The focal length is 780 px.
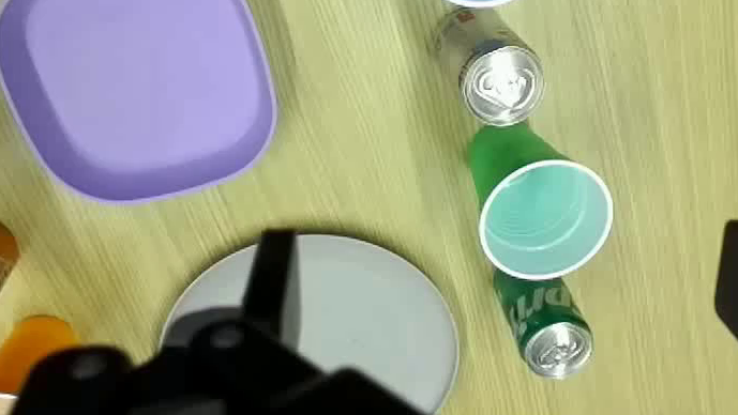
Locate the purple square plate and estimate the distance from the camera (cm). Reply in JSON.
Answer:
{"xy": [137, 70], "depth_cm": 57.5}

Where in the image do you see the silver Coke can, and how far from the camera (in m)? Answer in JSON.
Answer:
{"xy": [495, 73], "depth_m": 0.494}

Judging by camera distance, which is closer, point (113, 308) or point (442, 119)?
point (442, 119)

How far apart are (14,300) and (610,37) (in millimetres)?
530

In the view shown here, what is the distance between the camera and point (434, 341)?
713 mm

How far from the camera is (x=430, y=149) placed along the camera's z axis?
63.1cm

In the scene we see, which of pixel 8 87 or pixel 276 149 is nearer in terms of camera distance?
pixel 8 87

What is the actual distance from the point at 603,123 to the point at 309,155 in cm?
24.1

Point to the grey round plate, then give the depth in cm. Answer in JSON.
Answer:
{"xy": [366, 317], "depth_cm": 69.6}

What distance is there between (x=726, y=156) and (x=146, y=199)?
47.7 centimetres

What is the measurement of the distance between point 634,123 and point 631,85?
34 mm

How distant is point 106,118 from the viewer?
1.937 ft

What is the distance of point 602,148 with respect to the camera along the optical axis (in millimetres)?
646

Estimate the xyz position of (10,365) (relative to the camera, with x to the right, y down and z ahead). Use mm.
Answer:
(-271, 119, 596)

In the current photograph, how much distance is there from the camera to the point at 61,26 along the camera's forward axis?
0.56 meters

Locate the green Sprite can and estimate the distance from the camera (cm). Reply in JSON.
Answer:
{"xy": [548, 326], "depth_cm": 59.2}

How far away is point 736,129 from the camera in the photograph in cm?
64.8

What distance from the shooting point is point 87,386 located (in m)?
0.10

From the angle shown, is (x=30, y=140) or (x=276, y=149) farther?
(x=276, y=149)

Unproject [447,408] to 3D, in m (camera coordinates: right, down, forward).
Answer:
(0.075, 0.191, 0.760)

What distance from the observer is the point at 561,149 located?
64.3cm

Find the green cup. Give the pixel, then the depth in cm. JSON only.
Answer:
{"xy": [544, 218], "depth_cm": 59.7}
